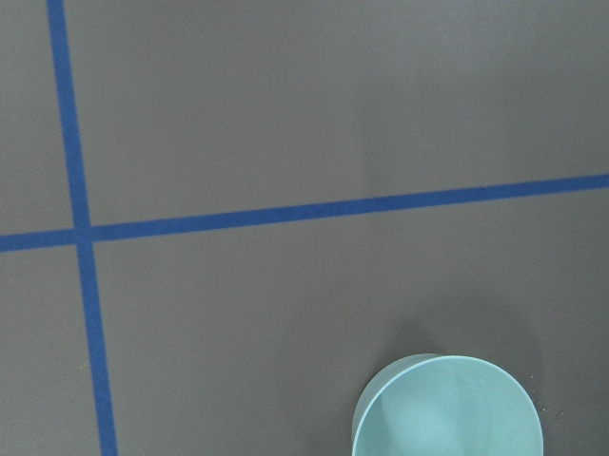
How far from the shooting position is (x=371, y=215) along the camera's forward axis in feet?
0.977

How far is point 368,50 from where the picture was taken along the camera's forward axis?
296mm

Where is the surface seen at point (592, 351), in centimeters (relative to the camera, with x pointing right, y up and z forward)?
(20.9, -8.9, 31.9)

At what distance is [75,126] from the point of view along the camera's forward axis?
0.898 ft

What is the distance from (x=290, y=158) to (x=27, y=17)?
183mm

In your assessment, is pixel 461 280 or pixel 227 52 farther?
pixel 461 280

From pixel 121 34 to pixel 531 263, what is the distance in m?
0.314

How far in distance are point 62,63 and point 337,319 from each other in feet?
0.781

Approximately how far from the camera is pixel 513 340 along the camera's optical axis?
0.311m

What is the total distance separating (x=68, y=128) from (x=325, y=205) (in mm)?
169

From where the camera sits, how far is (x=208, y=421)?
286mm

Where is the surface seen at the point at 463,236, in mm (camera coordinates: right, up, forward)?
(110, -4, 306)

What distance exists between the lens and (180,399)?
283 mm

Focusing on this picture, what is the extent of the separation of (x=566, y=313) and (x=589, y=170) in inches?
4.13

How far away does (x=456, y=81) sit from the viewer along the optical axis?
0.997ft

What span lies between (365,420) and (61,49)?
12.08 inches

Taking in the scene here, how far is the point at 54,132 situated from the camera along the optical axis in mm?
272

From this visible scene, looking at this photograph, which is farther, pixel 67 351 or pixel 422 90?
pixel 422 90

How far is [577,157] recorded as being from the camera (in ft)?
1.038

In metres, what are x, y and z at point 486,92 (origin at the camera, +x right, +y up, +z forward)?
(0.127, 0.096, 0.307)

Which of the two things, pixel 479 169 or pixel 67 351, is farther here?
pixel 479 169
